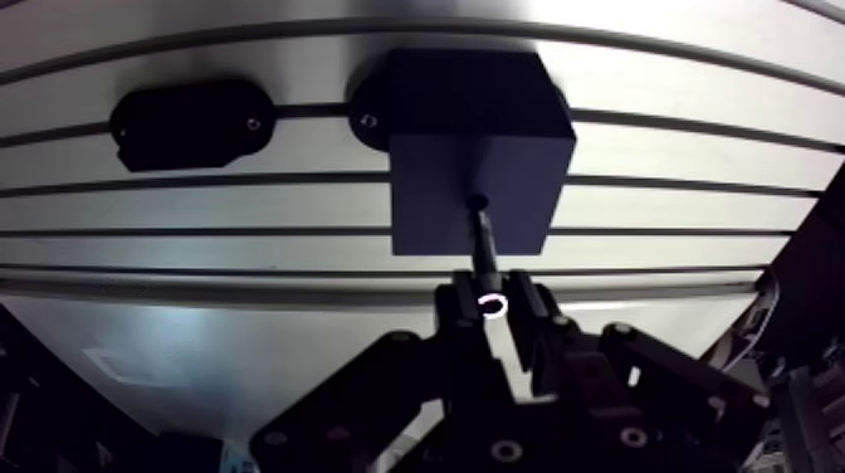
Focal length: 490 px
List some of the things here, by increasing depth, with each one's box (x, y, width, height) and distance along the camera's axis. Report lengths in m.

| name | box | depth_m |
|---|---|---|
| dark blue box | [387, 50, 189, 205] | 0.184 |
| black mounting plate | [109, 79, 168, 93] | 0.238 |

